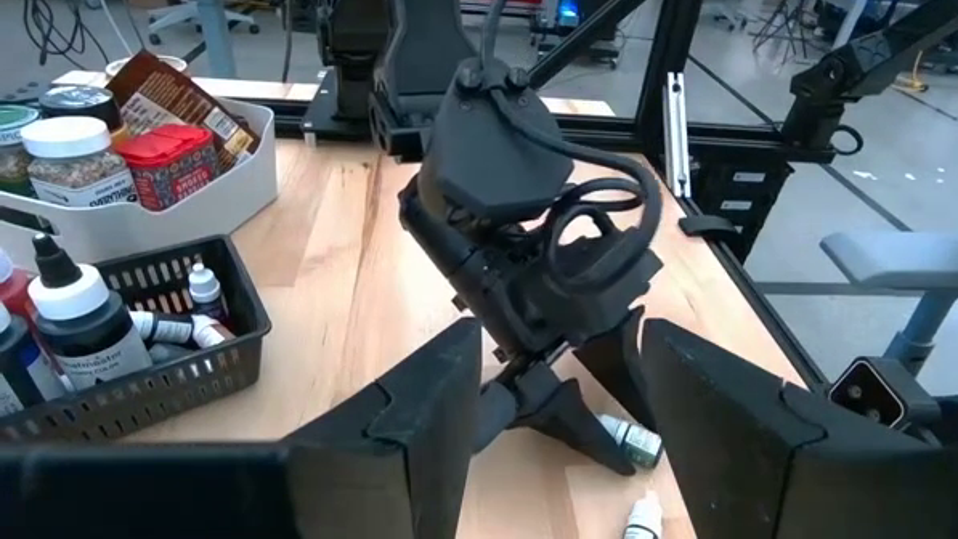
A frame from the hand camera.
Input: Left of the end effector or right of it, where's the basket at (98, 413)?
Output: Left.
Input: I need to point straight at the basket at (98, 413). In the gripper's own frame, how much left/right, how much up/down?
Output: Left: 227 mm; down: 112 mm.
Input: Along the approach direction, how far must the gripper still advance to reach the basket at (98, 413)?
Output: 124 mm.
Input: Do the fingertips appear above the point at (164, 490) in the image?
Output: Yes.
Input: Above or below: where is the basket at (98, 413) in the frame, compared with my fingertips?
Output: Below.
